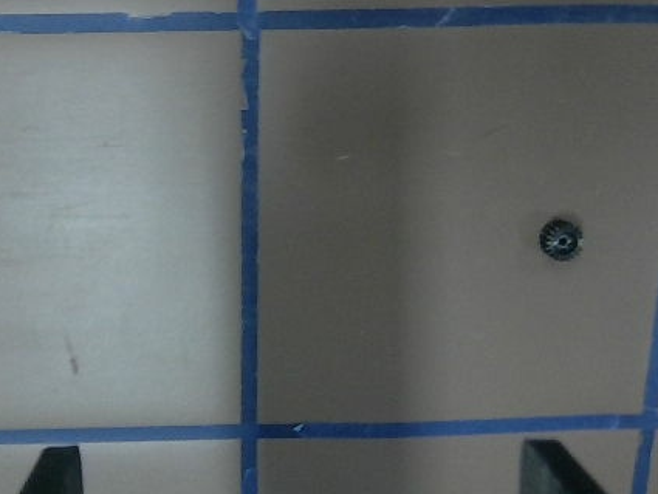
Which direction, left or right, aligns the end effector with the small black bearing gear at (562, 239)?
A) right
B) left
A) right
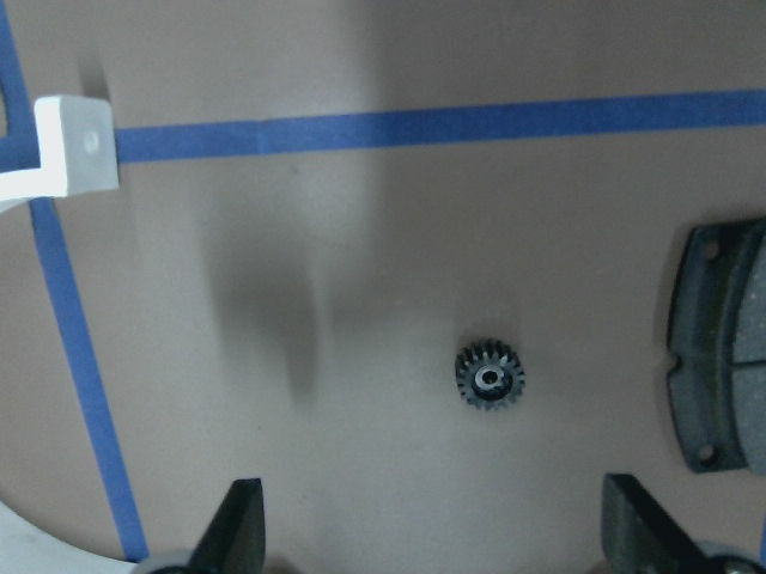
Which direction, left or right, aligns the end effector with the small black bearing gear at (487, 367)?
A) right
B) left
A) right
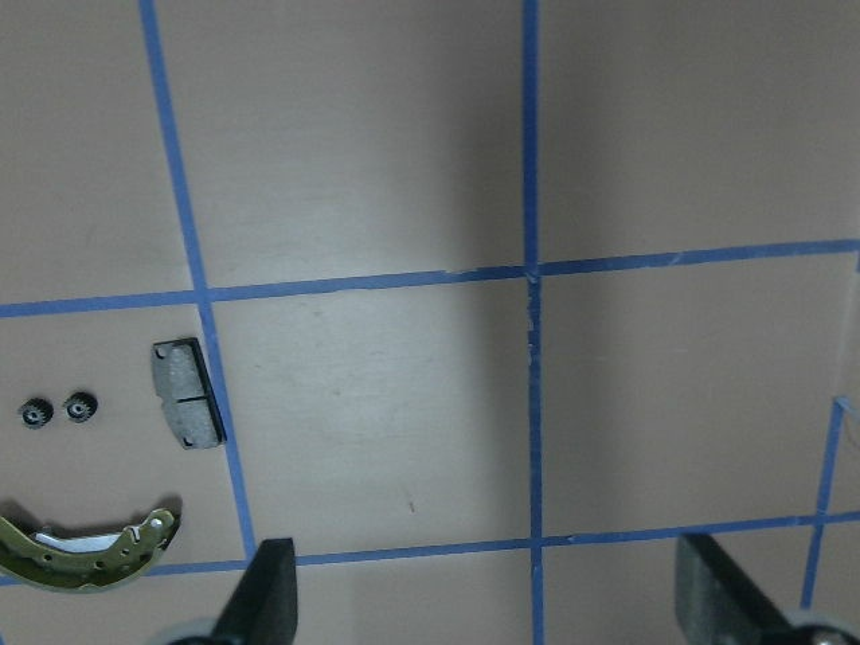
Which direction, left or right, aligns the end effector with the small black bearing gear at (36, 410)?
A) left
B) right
A) left
